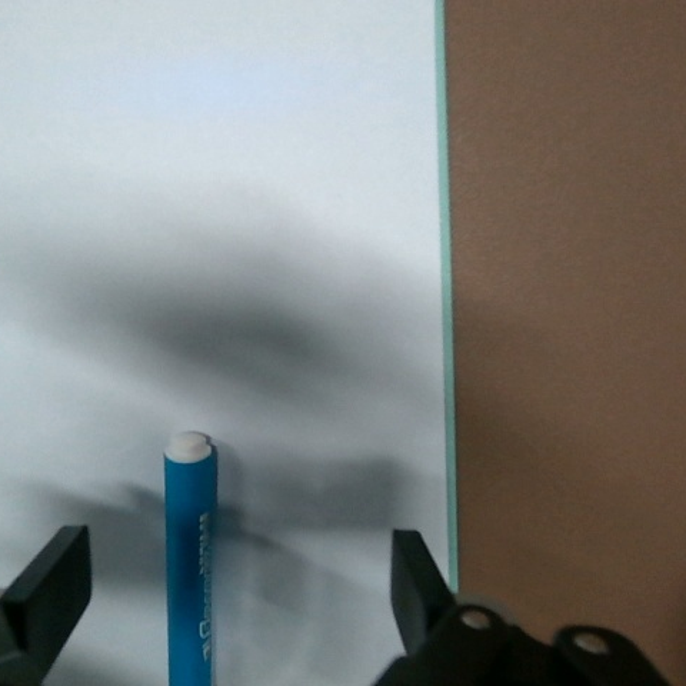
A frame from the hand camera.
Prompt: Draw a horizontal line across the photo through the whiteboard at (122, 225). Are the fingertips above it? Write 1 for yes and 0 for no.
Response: 0.

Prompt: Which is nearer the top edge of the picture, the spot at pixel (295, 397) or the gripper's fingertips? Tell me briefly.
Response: The spot at pixel (295, 397) is nearer the top of the picture than the gripper's fingertips.

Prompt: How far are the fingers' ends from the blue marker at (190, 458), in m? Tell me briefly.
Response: The blue marker sits 0.033 m from the gripper's fingertips.

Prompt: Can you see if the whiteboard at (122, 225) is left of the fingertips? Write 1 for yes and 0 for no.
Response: 1

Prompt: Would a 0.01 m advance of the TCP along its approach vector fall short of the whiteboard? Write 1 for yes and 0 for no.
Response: 1

